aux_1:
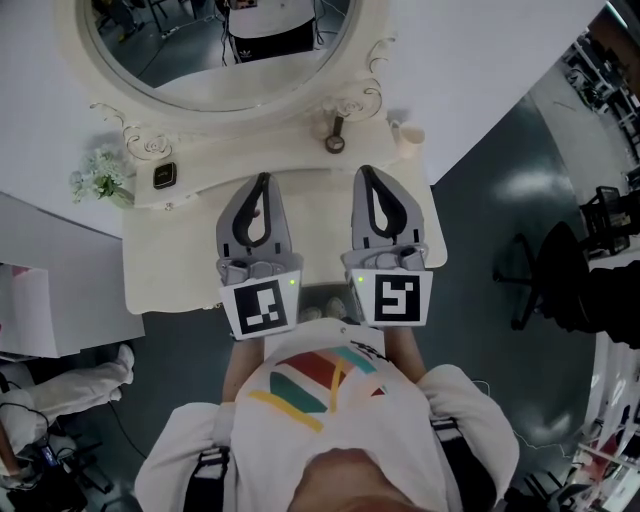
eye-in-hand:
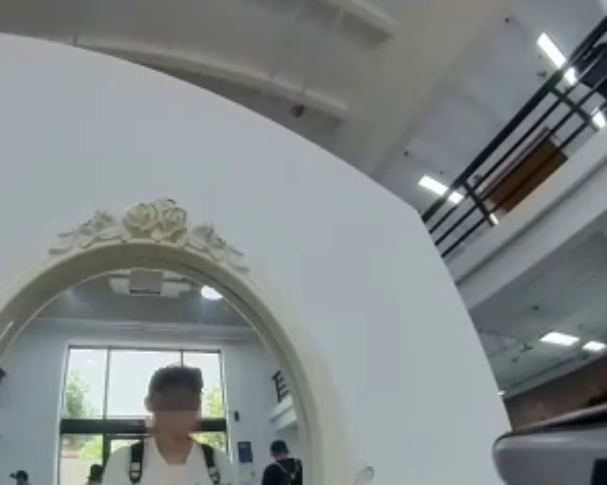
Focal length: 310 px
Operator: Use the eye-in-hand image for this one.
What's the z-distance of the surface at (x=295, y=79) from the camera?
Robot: 14.9 feet
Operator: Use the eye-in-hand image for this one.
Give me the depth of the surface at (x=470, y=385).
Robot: 2.2 feet
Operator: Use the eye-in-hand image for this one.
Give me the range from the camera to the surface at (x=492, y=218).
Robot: 9.4 feet
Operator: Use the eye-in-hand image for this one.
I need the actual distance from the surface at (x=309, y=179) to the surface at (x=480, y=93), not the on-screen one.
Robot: 14.5 feet
